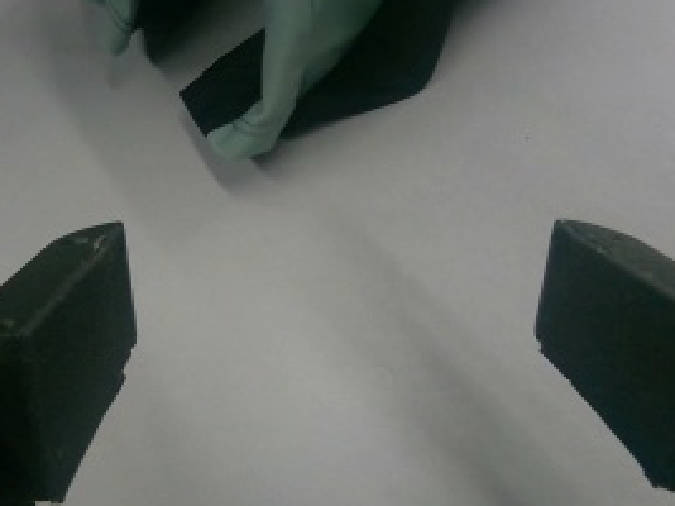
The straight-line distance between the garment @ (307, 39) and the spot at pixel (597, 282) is 12.7 centimeters.
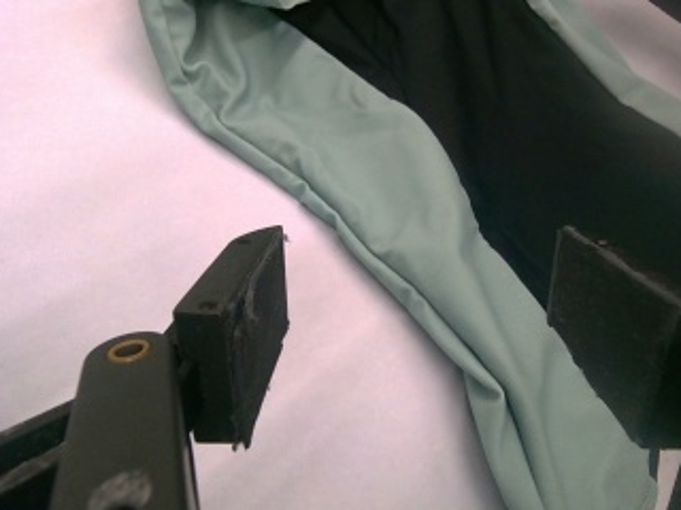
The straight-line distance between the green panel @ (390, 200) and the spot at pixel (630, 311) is 13.2 centimeters.
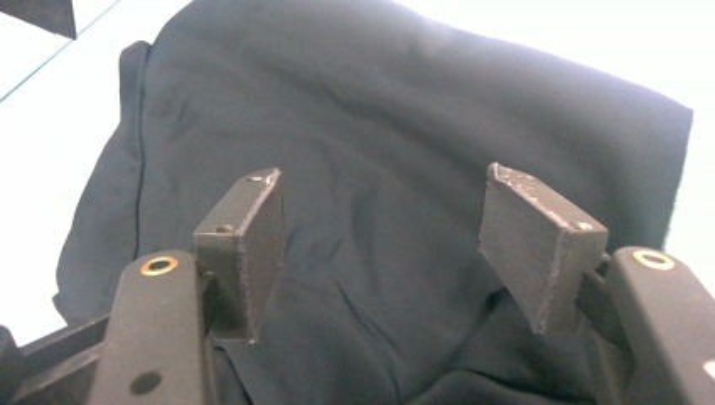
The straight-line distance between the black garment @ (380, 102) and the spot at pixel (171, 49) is 12.6 centimeters.
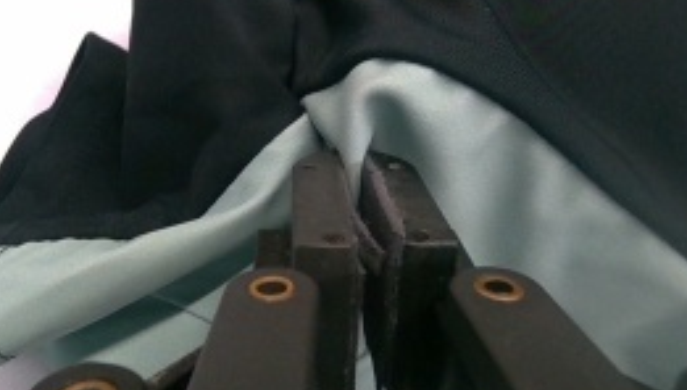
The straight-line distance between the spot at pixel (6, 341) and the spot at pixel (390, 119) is 8.3 centimeters.
